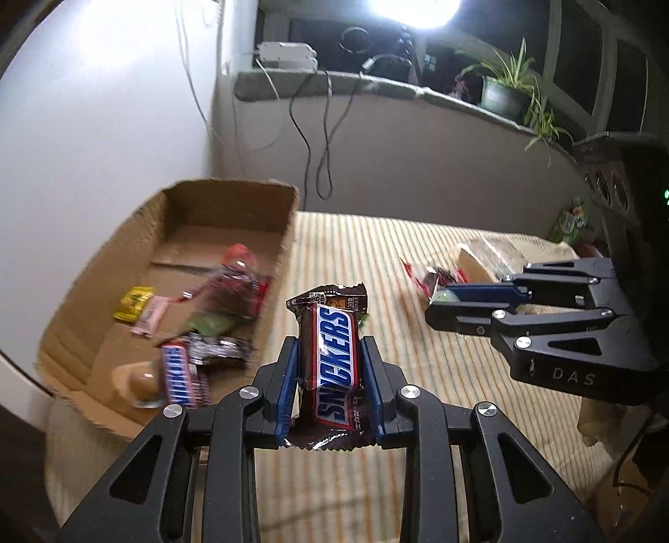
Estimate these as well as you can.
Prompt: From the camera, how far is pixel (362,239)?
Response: 0.306 m

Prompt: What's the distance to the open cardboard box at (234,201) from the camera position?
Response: 0.274 m

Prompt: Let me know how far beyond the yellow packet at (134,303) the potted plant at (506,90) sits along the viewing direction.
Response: 0.260 m

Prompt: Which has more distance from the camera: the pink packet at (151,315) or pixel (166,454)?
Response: the pink packet at (151,315)

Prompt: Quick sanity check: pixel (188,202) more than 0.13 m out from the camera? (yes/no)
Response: yes

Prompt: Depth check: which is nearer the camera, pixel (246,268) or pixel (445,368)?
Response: pixel (445,368)

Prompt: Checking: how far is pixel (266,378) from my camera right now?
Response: 0.089 m

